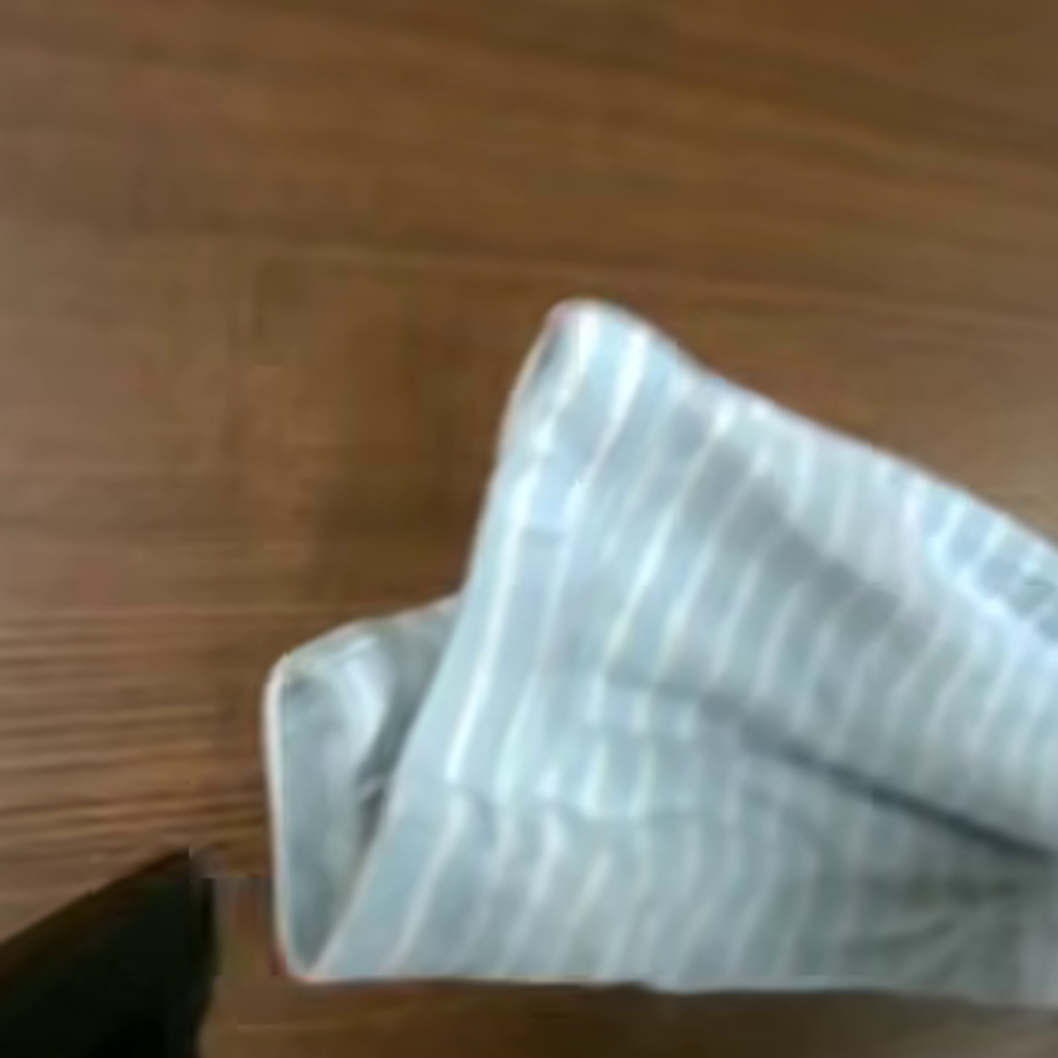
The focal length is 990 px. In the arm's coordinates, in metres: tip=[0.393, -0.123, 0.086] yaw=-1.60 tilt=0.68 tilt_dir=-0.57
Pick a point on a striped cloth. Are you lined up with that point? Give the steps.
Striped cloth: at (788, 742)
Going straight down, the gripper lands at: (478, 788)
Error right in the picture ≈ 0.064 m
Error up in the picture ≈ 0.007 m
Picture right, in the arm's axes = (cos(yaw), sin(yaw)) = (cos(-1.60), sin(-1.60)) = (-0.029, -1.000)
Picture up, in the arm's axes = (-sin(yaw), cos(yaw)) = (1.000, -0.029)
Move = error right · picture right + error up · picture up = 0.064 · (-0.029, -1.000) + 0.007 · (1.000, -0.029) = (0.005, -0.064) m
Target = tip + move = (0.393, -0.123) + (0.005, -0.064) = (0.398, -0.187) m
Length of the move = √(0.005² + (-0.064)²) = 0.064 m
Lined up (within 0.02 m)? 0.064 ≥ 0.02, so no
